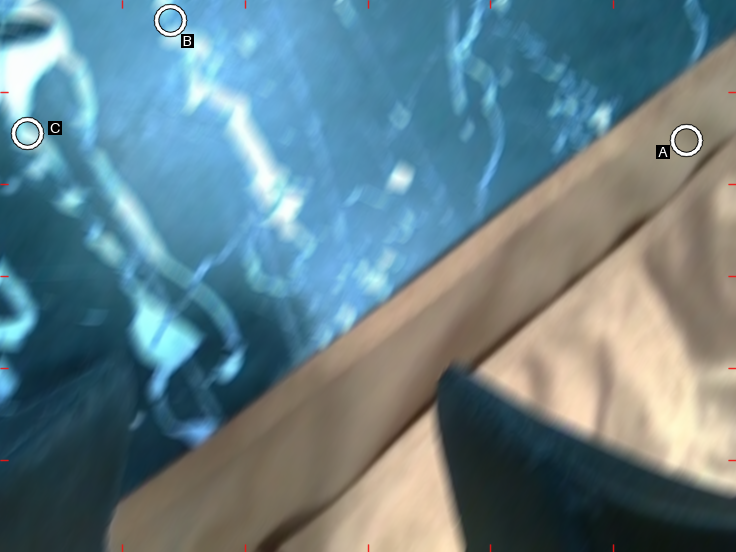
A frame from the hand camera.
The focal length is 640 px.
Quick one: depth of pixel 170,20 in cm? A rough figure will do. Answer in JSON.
{"value_cm": 15}
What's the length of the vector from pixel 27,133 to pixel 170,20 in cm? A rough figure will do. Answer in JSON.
{"value_cm": 4}
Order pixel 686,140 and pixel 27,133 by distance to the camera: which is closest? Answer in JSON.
{"value": "pixel 27,133"}
